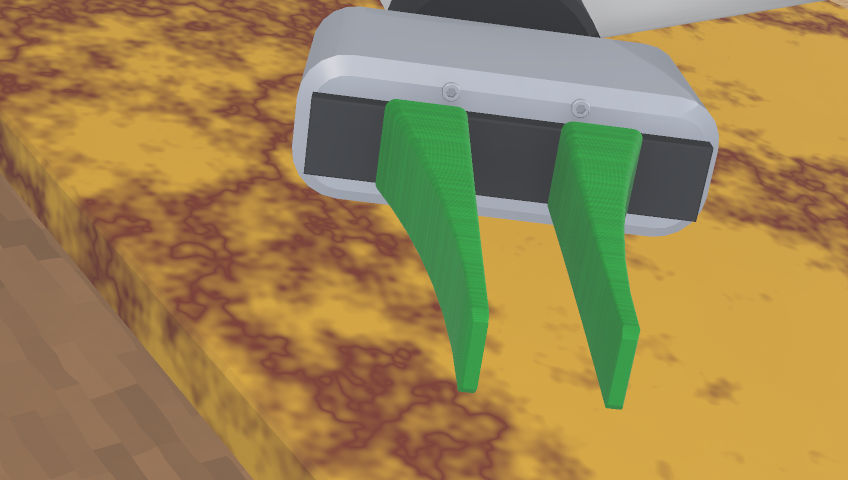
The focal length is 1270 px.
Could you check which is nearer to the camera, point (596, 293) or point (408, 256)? point (596, 293)
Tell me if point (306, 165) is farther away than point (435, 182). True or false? true
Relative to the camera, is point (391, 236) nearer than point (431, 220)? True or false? false
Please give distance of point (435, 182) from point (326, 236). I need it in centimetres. 24.6 centimetres
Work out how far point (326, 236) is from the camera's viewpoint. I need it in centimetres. 52.3 centimetres
